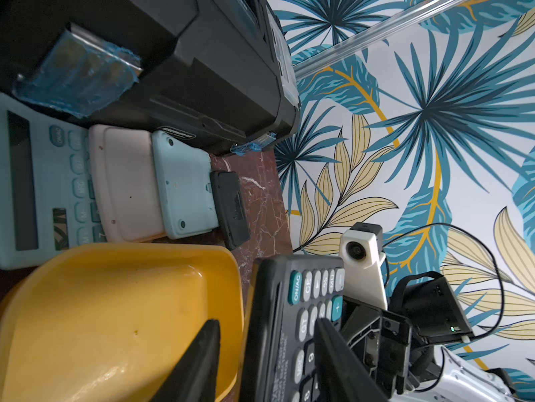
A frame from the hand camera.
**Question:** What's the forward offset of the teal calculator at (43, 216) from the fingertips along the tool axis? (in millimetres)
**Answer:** 93 mm

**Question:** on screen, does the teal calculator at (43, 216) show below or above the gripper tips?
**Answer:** above

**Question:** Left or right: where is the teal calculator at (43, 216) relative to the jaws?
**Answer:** left

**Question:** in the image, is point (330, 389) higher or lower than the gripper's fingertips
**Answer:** lower

